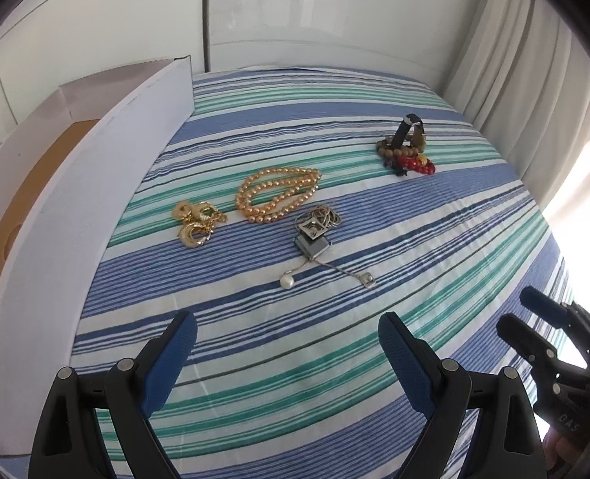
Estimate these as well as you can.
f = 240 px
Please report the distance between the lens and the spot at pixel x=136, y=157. Somewhere near 21.2 centimetres.
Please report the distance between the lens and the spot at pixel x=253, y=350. Somewhere near 16.9 centimetres.
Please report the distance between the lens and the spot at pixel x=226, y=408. Somewhere near 14.3 centimetres.
